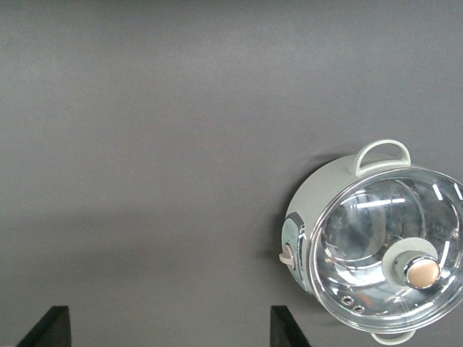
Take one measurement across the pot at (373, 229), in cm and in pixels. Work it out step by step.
Physical size: about 23.4 cm
Edges: (332, 314), (430, 170)
Apparent size = sqrt((430 - 332)^2 + (314 - 170)^2) = 174 px
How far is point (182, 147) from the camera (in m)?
0.56
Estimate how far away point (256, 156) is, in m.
0.56
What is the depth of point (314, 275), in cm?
47.3
